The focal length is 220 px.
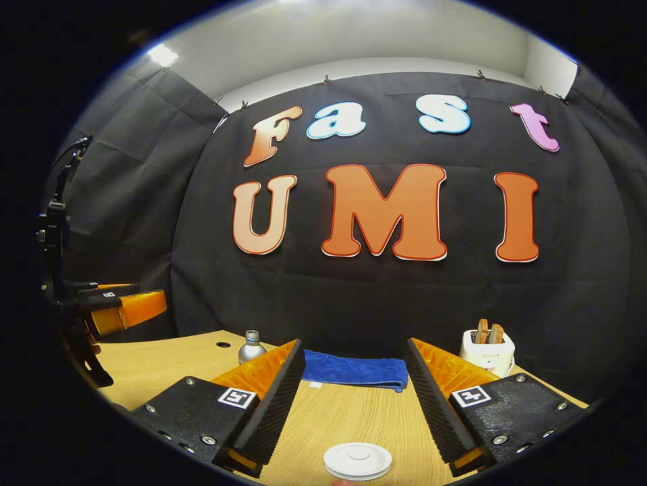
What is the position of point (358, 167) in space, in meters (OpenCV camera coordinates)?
(0.103, -0.272, 0.632)

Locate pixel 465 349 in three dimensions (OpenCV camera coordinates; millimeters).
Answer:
(300, 265, 337)

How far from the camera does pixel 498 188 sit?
17.46 inches

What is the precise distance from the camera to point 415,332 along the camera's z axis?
53.2 cm

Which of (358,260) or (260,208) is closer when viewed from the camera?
(358,260)

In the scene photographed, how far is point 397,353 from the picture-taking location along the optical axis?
0.547 meters

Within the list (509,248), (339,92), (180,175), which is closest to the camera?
(509,248)

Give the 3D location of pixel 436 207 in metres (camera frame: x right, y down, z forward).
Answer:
(0.308, -0.114, 0.526)

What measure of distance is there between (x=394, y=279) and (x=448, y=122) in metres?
0.628

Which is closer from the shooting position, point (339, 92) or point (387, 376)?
point (387, 376)

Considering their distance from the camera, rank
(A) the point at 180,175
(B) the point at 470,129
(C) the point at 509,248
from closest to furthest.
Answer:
(C) the point at 509,248, (B) the point at 470,129, (A) the point at 180,175

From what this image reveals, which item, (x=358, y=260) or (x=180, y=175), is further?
(x=180, y=175)

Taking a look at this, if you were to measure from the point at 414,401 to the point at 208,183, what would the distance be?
1.232 m

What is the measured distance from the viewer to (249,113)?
3.079 feet

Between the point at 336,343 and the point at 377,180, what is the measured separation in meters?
0.590

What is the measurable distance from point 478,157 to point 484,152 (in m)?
0.033

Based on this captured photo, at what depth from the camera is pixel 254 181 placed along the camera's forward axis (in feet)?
2.648

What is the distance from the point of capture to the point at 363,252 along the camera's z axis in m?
0.605

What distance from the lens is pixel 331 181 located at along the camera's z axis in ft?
2.172

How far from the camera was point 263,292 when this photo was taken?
731 millimetres

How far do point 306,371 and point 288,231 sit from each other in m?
0.496

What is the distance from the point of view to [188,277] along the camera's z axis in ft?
2.893

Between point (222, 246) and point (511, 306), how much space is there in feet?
3.487
